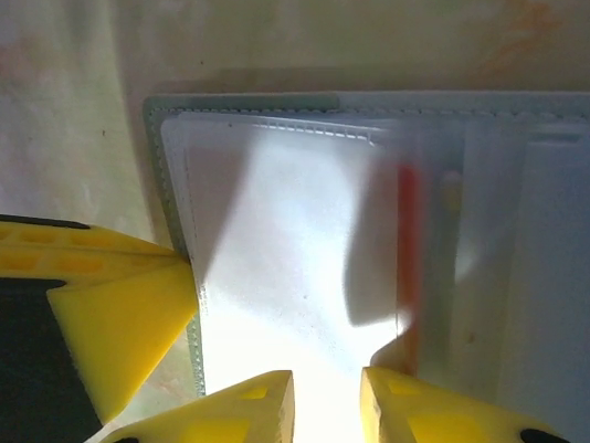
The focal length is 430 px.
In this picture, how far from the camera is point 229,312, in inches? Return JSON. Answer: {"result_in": 4.6}
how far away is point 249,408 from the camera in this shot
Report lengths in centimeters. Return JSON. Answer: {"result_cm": 7.3}
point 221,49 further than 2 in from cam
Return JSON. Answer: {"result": true}
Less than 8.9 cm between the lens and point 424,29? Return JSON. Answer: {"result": true}
